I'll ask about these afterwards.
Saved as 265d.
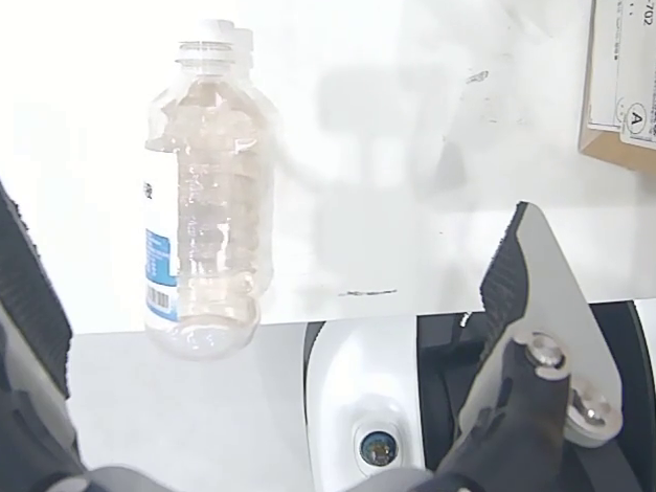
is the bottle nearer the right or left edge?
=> left
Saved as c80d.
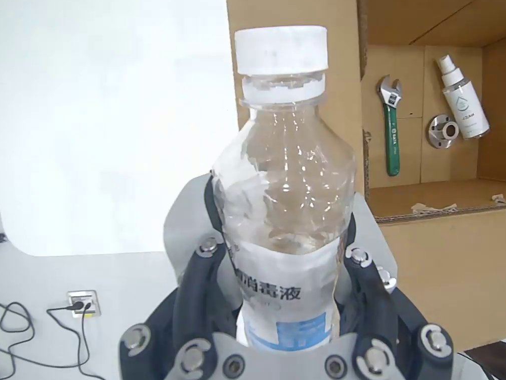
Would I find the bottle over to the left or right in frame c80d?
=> right
